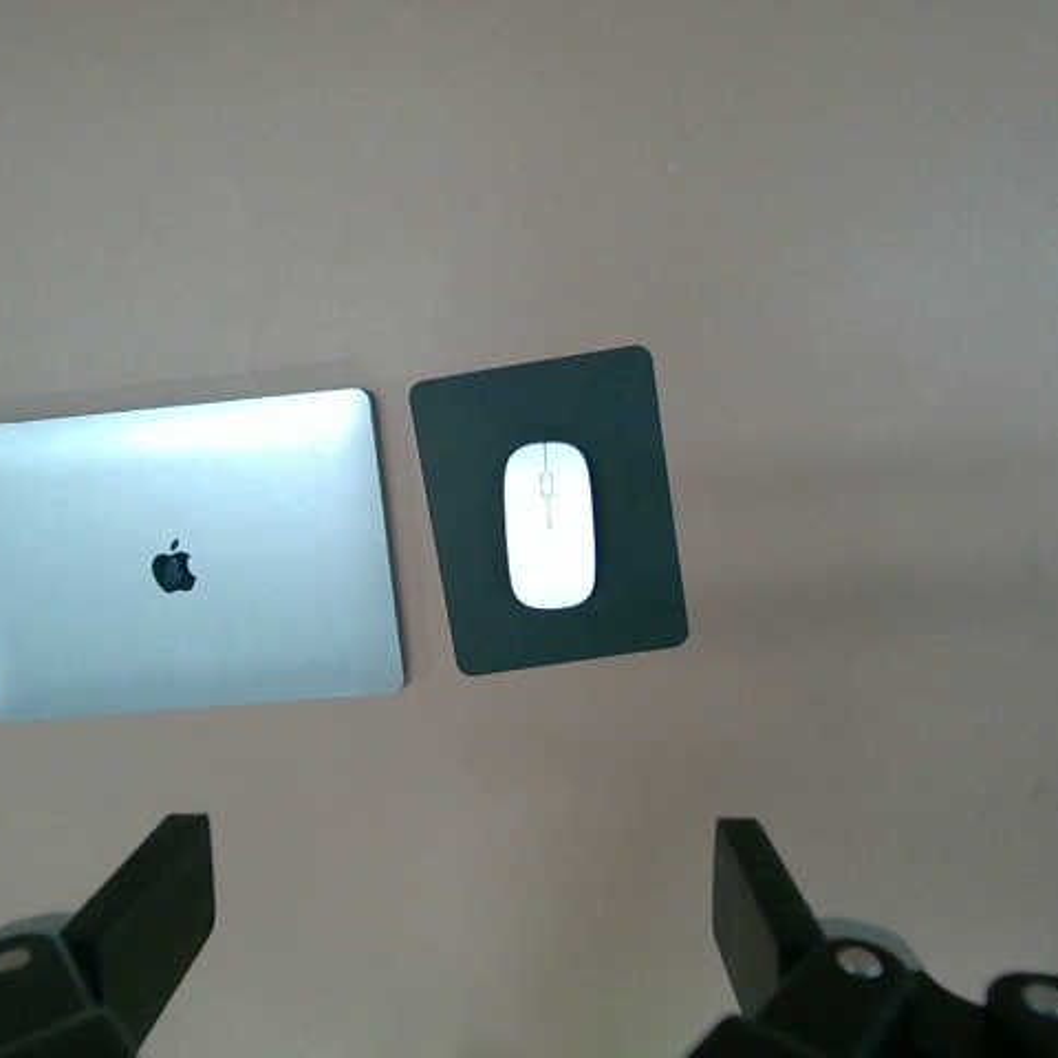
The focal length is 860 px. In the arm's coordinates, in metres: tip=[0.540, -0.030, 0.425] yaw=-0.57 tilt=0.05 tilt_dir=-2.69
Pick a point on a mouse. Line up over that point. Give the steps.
Mouse: at (549, 538)
Where the gripper would land: (518, 549)
Offset right in the image ≈ 0.021 m
Offset up in the image ≈ 0.006 m
Image right, in the arm's axes = (cos(yaw), sin(yaw)) = (cos(-0.57), sin(-0.57)) = (0.842, -0.540)
Image up, in the arm's axes = (-sin(yaw), cos(yaw)) = (0.540, 0.842)
Move = offset right · image right + offset up · image up = 0.021 · (0.842, -0.540) + 0.006 · (0.540, 0.842) = (0.021, -0.006) m
Goal = tip + move = (0.540, -0.030) + (0.021, -0.006) = (0.561, -0.036) m
Length of the move = √(0.021² + (-0.006)²) = 0.022 m
Lined up before moving (within 0.02 m)? 0.022 ≥ 0.02, so no
